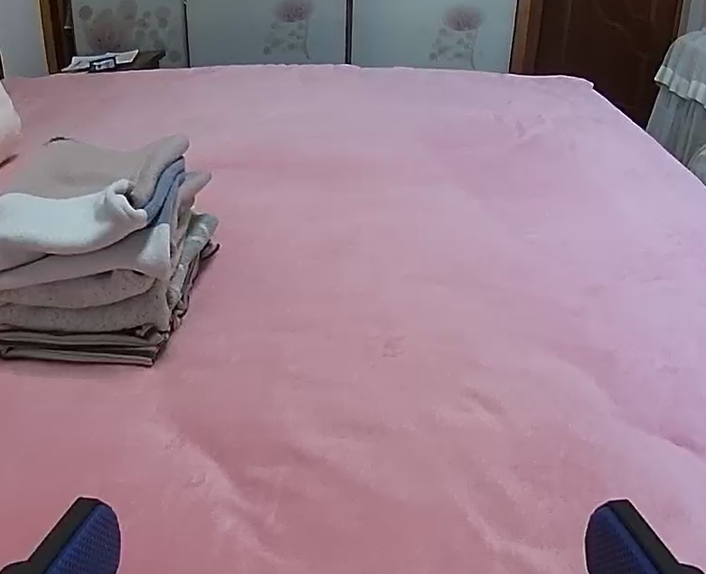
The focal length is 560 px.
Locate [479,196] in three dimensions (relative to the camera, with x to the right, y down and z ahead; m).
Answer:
(0.215, -0.157, 0.926)

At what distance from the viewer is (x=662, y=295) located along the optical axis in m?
0.698

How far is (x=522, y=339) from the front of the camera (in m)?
0.623

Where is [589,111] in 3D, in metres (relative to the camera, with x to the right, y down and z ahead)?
(0.642, -0.492, 1.374)

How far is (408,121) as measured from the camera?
1264mm

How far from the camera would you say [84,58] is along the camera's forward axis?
2.205m

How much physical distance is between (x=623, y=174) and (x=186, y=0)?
2011 mm

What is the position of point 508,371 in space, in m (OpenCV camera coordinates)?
(0.168, 0.088, 0.578)

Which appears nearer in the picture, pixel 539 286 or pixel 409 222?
pixel 539 286

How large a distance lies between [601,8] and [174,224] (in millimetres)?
2945

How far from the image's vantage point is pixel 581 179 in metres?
0.993

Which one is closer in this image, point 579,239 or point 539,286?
point 539,286

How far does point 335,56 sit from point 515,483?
7.226ft

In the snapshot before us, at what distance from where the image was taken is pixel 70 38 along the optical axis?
2253 mm

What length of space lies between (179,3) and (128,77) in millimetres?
719

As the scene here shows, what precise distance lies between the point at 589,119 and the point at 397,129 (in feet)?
1.736

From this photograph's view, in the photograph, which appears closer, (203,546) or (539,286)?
(203,546)

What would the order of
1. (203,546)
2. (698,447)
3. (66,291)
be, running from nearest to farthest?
(203,546) < (698,447) < (66,291)

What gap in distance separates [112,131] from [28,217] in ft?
2.757

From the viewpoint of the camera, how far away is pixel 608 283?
71.9cm

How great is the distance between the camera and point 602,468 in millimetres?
469

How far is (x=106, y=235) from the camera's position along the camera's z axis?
0.524m

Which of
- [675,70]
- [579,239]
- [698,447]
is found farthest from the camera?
[675,70]
